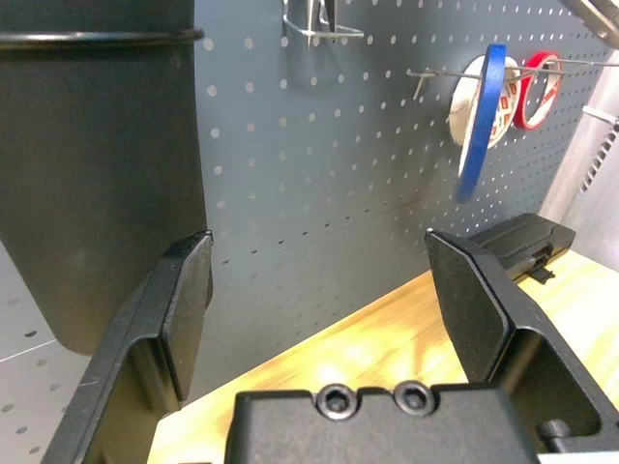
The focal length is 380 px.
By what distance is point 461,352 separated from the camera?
105mm

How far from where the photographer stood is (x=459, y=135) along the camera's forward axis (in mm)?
389

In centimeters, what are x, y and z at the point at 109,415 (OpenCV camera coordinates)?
(-3.4, 3.1, 6.4)

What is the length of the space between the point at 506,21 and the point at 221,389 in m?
0.440

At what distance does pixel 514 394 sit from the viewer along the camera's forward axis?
0.290ft

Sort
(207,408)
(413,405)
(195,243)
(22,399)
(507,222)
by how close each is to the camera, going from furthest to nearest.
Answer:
(507,222), (207,408), (22,399), (195,243), (413,405)

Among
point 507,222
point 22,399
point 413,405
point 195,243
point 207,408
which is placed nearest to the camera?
point 413,405

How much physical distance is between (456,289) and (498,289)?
0.059ft

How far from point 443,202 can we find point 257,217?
0.259m

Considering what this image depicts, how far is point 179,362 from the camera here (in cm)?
8.6

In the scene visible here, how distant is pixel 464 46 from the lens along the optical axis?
0.345 meters

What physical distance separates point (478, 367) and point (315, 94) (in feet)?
0.718

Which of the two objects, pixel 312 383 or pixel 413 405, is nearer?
pixel 413 405

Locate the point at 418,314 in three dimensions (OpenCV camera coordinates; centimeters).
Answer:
(12.7, 9.3, 44.6)

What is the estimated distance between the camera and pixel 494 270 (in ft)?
0.328

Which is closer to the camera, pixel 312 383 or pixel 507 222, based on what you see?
pixel 312 383

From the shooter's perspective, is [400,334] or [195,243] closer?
[195,243]

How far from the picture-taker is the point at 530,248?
1.734ft

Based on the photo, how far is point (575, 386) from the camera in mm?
70

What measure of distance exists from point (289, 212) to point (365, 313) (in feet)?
0.638

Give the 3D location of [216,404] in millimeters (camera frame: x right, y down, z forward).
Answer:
(-82, 148, 331)

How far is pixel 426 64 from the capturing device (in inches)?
12.66

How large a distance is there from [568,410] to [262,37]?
0.745ft
